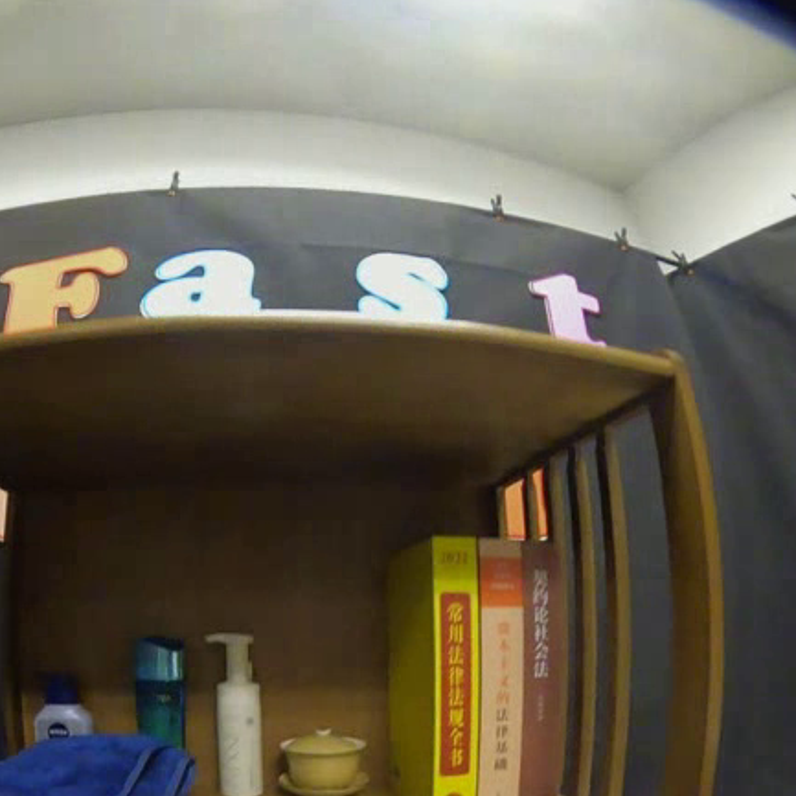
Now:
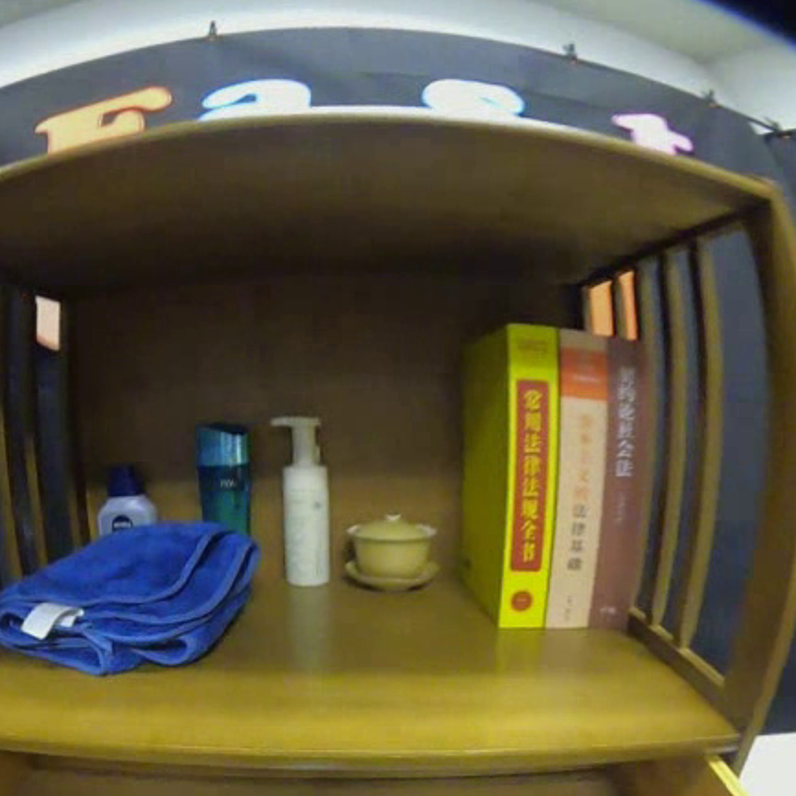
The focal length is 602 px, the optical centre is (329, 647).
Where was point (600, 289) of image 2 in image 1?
[514, 488]
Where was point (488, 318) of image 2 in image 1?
[412, 530]
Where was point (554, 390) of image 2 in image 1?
[475, 601]
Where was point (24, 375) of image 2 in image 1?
out of view
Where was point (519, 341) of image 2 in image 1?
[441, 553]
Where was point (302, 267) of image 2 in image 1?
[239, 480]
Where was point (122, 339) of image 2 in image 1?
[64, 537]
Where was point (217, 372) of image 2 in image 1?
[155, 581]
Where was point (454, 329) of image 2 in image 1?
[381, 542]
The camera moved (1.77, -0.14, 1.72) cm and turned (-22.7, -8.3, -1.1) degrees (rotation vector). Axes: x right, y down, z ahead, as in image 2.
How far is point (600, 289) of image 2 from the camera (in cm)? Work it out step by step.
In image 1: (514, 488)
Lens distortion: too large to triangulate
Depth by eye ≈ 44.3 cm
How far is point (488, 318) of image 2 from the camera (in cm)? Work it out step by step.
In image 1: (412, 530)
Lens distortion: too large to triangulate
Depth by eye ≈ 50.1 cm
